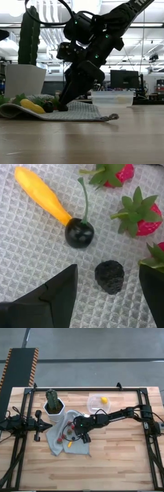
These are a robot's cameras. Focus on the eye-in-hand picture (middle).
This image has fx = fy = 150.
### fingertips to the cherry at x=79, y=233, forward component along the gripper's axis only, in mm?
17 millimeters.

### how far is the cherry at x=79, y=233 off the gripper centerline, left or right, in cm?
Left 2.5 centimeters.

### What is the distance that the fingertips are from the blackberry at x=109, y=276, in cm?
0.5 centimeters.

